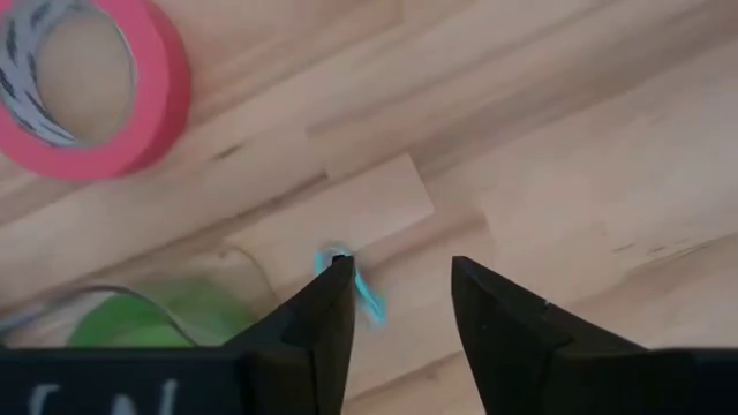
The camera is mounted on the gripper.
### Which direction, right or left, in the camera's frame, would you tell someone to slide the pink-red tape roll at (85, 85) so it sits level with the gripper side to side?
Right

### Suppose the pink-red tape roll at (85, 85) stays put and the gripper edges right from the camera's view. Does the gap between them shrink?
No

